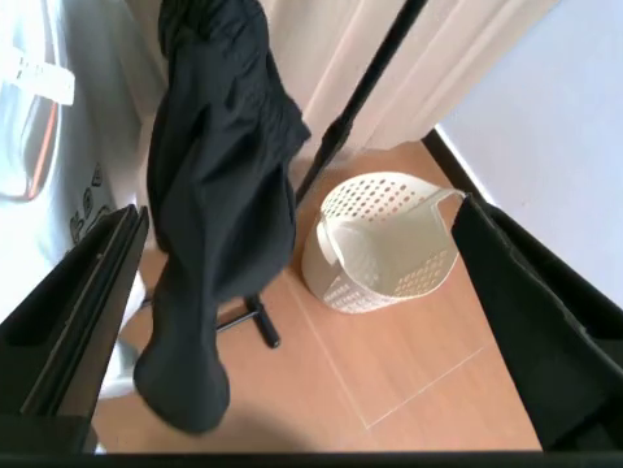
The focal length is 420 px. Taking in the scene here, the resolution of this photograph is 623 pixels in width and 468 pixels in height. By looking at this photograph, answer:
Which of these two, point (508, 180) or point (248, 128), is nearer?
point (248, 128)

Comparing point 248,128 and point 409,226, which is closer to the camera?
point 248,128

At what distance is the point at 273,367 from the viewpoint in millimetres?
1267

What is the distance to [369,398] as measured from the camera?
1318 millimetres

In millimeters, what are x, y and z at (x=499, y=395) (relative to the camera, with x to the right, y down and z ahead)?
(621, 540, 1470)

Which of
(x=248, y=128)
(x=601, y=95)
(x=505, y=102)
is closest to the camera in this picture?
(x=248, y=128)

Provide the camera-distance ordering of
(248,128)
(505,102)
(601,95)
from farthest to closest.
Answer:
(505,102)
(601,95)
(248,128)

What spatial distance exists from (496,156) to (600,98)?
15.26 inches

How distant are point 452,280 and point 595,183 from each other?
536mm

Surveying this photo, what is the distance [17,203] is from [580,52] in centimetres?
143.3

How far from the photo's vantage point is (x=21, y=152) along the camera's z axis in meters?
0.270

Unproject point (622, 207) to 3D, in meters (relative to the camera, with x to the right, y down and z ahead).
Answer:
(0.886, -0.076, 1.296)

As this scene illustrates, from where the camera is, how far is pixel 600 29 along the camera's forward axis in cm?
117.8

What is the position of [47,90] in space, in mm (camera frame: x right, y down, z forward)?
(-184, -100, 276)

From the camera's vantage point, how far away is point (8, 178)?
0.253m

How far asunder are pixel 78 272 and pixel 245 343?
1212 millimetres

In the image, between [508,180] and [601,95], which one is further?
[508,180]

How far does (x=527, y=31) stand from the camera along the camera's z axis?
133.6 cm

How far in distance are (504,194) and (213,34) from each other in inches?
61.67

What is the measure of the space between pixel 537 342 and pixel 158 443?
121.4cm

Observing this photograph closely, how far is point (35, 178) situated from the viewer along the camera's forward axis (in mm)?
289

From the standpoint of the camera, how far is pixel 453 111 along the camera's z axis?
1678 mm

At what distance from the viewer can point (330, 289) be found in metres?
1.234
